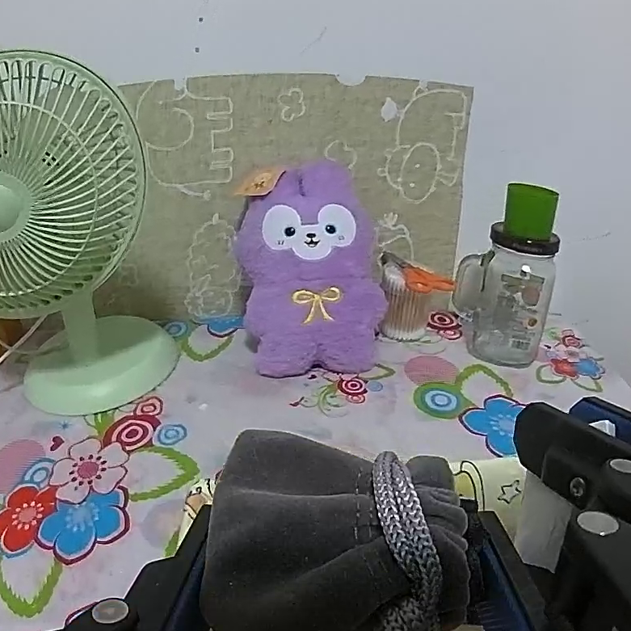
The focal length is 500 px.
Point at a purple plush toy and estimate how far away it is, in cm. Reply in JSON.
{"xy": [305, 240], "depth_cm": 45.5}
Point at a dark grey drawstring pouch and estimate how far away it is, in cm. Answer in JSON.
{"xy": [337, 561], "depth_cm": 8.6}
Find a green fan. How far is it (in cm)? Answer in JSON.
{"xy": [18, 182], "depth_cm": 26.2}
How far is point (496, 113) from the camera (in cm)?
49.4
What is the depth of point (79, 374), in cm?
43.3
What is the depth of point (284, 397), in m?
0.453
